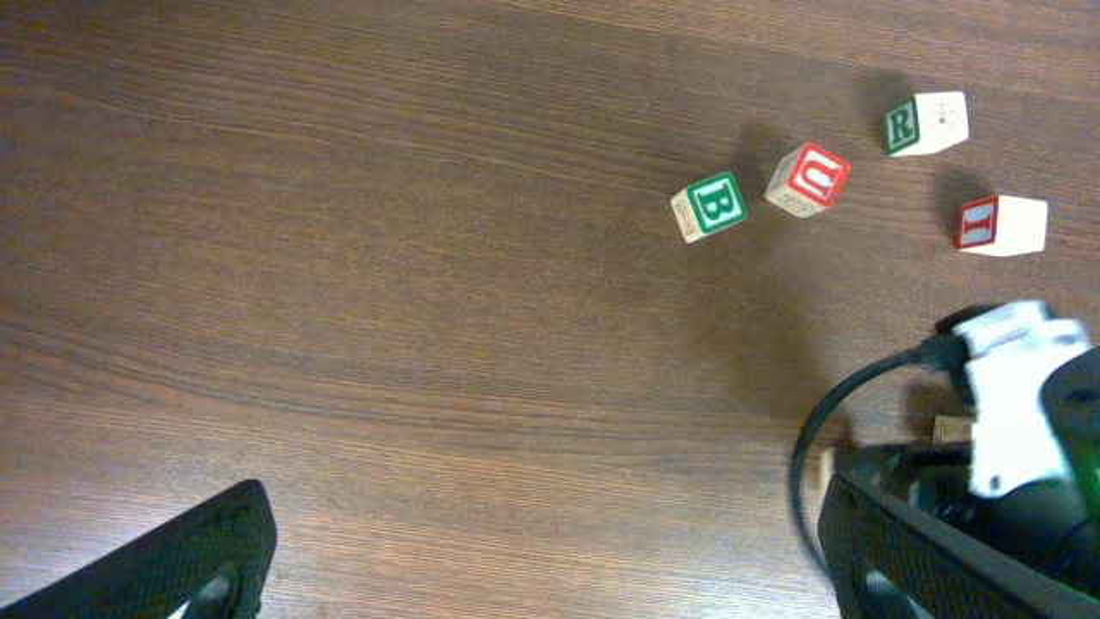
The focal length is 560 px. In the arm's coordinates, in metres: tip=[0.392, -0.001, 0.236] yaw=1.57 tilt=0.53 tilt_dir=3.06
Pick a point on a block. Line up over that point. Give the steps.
Block: at (925, 119)
Going straight down, the gripper lands at: (527, 395)
Error right in the picture ≈ 0.233 m
Error up in the picture ≈ 0.167 m
Picture right, in the arm's axes = (cos(yaw), sin(yaw)) = (cos(1.57), sin(1.57)) = (0.001, 1.000)
Picture up, in the arm's axes = (-sin(yaw), cos(yaw)) = (-1.000, 0.001)
Move = error right × picture right + error up × picture up = 0.233 × (0.001, 1.000) + 0.167 × (-1.000, 0.001) = (-0.167, 0.233) m
Target = tip + move = (0.392, -0.001) + (-0.167, 0.233) = (0.225, 0.232) m
Distance to move = √((-0.167)² + 0.233²) = 0.287 m
Lined up before the move (within 0.02 m)? 0.287 ≥ 0.02, so no
